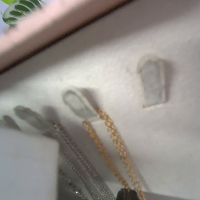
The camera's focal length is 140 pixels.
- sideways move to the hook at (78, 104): left 0.8 inches
